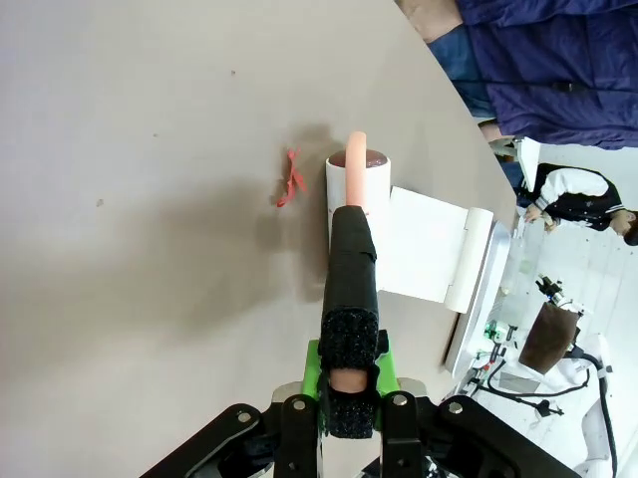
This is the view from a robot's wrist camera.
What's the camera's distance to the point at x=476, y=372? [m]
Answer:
2.185 metres
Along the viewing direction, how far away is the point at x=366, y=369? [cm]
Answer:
12.0 centimetres
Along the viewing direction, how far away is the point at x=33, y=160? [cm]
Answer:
11.2 centimetres
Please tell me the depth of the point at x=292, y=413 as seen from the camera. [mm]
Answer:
96 millimetres
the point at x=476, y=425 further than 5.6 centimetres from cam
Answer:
Yes
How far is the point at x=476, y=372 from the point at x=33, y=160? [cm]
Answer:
254.8 centimetres
